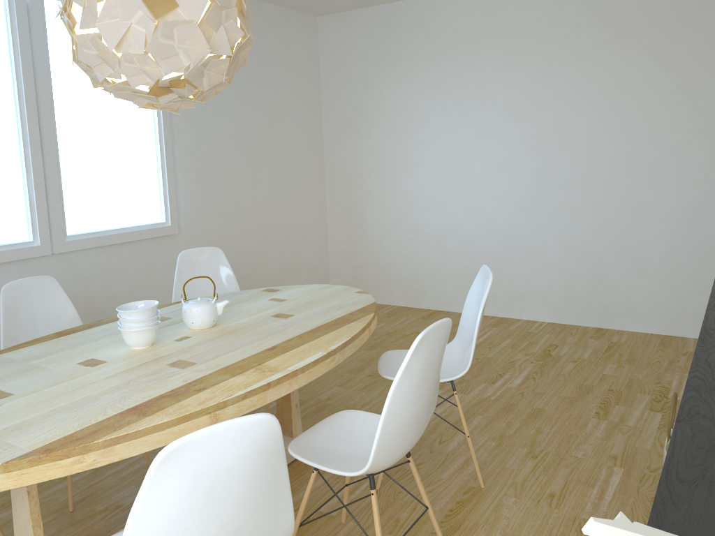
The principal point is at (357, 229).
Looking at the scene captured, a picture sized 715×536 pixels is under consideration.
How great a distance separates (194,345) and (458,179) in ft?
11.1

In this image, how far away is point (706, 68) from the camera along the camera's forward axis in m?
4.18

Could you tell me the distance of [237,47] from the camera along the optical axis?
6.81ft

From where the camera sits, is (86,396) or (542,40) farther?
(542,40)

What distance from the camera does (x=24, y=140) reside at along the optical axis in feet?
11.4

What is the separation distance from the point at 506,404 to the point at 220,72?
2.37 meters

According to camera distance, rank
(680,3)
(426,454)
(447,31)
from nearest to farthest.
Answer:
(426,454), (680,3), (447,31)

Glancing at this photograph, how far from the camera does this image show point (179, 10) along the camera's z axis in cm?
191

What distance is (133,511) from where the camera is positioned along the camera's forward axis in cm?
115

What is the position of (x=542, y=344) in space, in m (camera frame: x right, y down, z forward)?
(1.33, 0.83, 4.43)

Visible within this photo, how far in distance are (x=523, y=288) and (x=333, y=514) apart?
306 centimetres

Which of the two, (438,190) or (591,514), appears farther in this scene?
(438,190)

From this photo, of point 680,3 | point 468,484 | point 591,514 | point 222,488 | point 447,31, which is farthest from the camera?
point 447,31

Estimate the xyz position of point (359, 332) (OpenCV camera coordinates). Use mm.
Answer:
(7, 401, 2395)

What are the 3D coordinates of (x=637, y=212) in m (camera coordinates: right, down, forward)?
(2.05, -0.12, 4.52)

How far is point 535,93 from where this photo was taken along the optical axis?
4811 mm

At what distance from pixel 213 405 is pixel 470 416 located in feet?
6.28

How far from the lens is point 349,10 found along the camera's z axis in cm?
561

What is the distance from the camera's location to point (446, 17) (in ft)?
16.8

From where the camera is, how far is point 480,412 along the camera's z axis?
3.32 meters

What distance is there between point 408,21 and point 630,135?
208 cm

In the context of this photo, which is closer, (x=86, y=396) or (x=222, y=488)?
(x=222, y=488)

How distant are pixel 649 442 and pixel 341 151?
373cm
